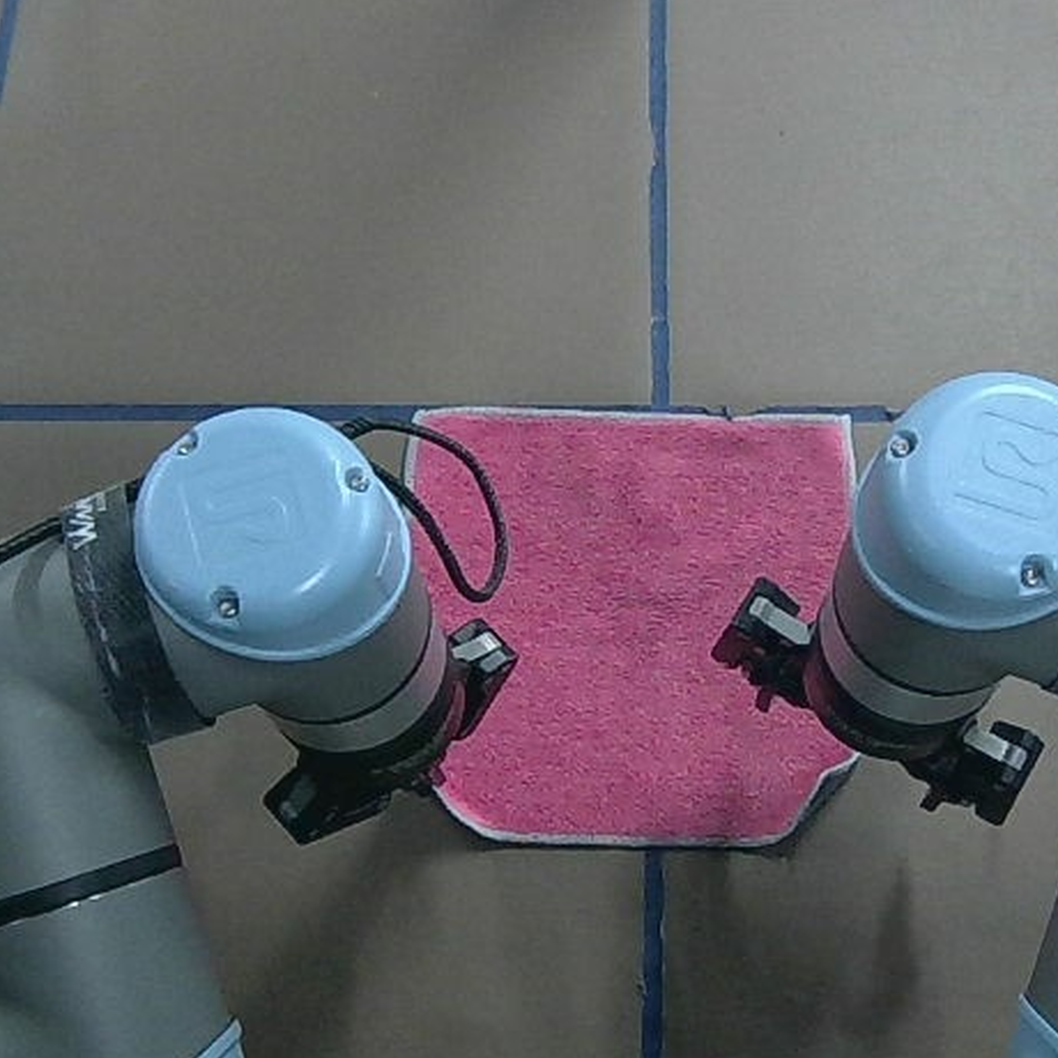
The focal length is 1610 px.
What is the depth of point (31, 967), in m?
0.485
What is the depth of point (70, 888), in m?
0.489
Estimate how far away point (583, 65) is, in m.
0.980
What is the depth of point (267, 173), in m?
0.946
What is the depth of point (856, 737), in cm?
64.5
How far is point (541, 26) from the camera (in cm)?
98.7
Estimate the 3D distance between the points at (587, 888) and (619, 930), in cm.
2.6
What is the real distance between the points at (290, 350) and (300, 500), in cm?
45.4
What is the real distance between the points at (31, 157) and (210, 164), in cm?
10.6
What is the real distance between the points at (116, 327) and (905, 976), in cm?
56.2
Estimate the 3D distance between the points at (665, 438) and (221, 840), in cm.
31.7
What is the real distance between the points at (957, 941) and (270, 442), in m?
0.454
